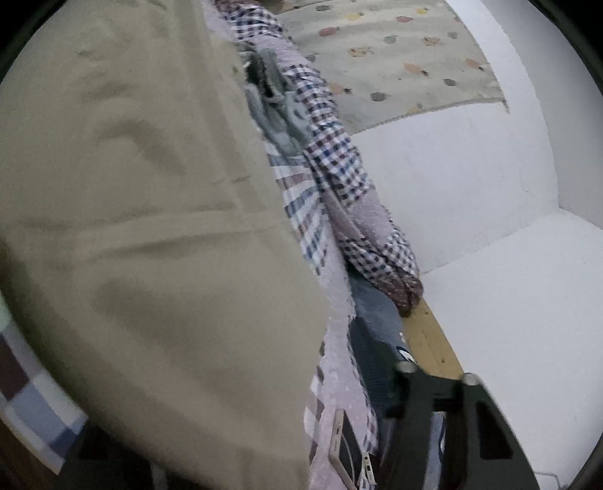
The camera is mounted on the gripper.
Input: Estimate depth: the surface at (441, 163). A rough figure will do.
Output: Around 119 cm.
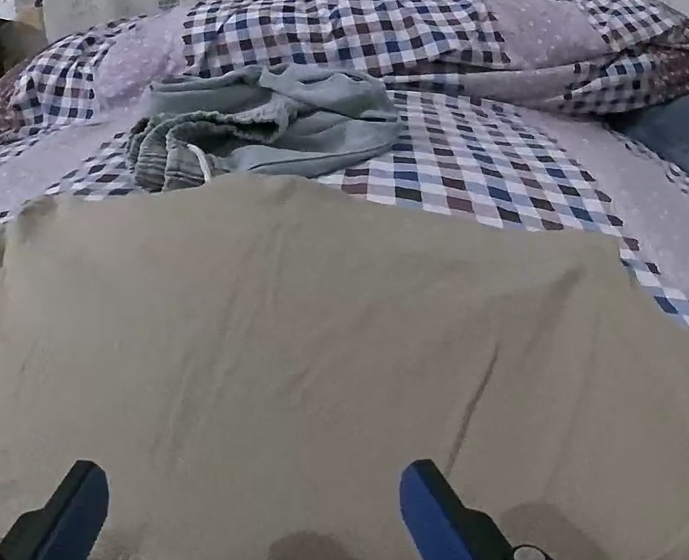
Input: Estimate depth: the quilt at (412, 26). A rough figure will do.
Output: Around 78 cm.
